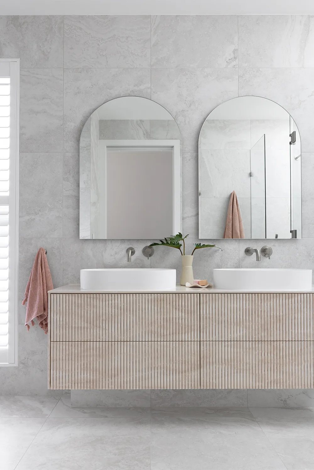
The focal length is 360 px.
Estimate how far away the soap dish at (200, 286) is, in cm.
201.4
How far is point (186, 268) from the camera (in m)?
2.191
